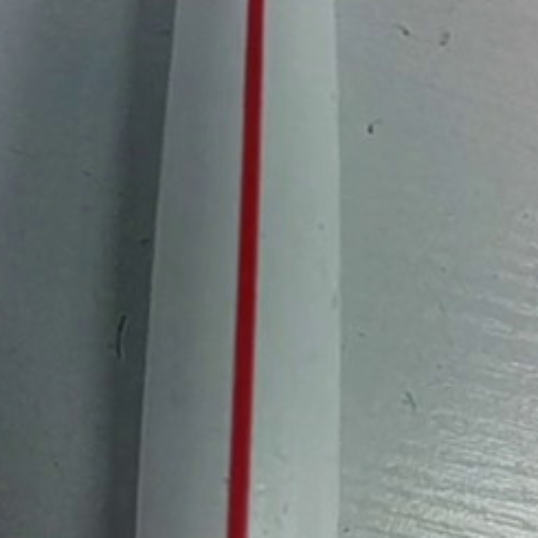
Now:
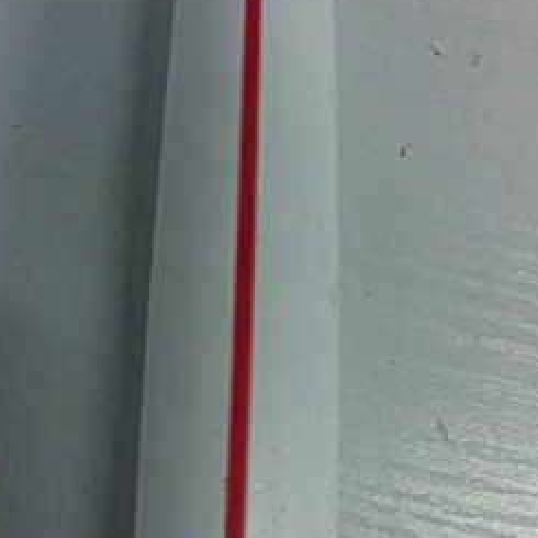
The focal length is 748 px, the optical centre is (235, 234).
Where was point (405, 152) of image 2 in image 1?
[373, 129]
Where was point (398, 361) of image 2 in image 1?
[366, 334]
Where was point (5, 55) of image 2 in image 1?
out of view
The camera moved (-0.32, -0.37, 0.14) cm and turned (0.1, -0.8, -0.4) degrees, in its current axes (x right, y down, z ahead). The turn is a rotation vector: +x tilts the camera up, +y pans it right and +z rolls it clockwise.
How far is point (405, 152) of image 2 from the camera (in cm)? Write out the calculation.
Match in image 1: (373, 129)
Lens distortion: small
With the camera's turn undone = (373, 129) rotated by (-0.1, 0.8, 0.4) degrees = (385, 131)
Shift in y = 131 - 152 = -21 px
Pixels from centre = 131 - 234 = -103 px
Depth = (focal length * move down - pixels from centre * move ahead) / shift = (748 * (-0.37) - (-103) * 0.14) / (-21) = (-276.76 - (-14.42)) / (-21) = -262.34 / (-21) = 12.5 cm
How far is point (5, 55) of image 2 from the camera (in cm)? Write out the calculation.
Match in image 1: out of view, so can't triangulate
Depth by eye: about 12.9 cm
